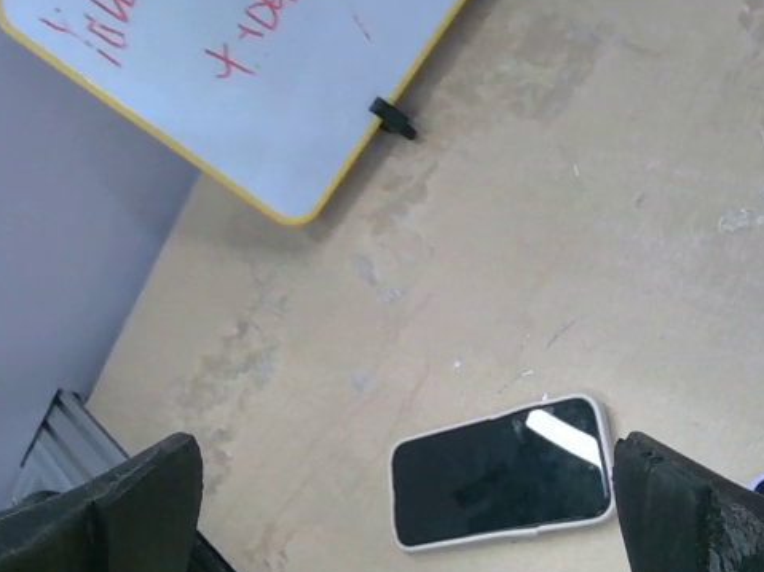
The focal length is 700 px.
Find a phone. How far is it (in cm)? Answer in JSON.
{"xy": [498, 477], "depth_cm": 42.1}
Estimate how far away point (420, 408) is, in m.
0.480
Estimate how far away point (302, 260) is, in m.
0.592
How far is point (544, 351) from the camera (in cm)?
43.6
